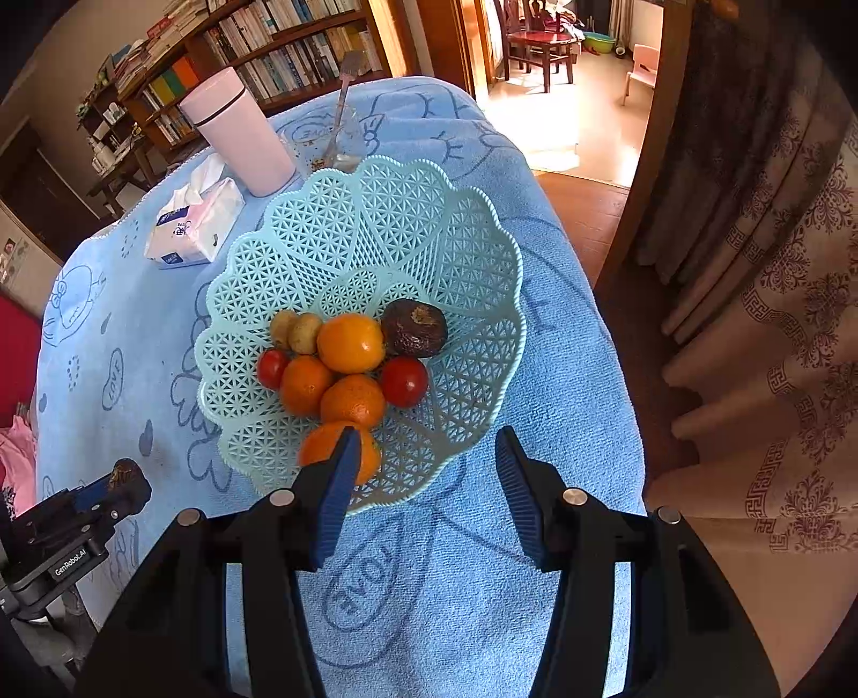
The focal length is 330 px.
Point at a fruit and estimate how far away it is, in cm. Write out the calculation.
Position in the image: (355, 398)
Opposite edges: (324, 395), (385, 404)
Size in pixels = sqrt((385 - 324)^2 + (404 - 395)^2) = 62 px
Actual size: about 3.5 cm
Distance = focal length * actual size / size in pixels = 330 * 3.5 / 62 = 18.6 cm
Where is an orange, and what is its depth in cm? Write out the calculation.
Position in the image: (349, 342)
Opposite edges: (350, 313), (350, 373)
Size in pixels = 373 - 313 = 60 px
Actual size: about 3.4 cm
Distance = focal length * actual size / size in pixels = 330 * 3.4 / 60 = 18.7 cm
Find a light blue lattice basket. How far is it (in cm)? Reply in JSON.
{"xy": [374, 236], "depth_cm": 22.4}
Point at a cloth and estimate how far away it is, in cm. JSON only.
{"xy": [430, 600], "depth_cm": 14.8}
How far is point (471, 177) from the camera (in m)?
0.245
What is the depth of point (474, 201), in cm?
16.4
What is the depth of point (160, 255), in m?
0.279
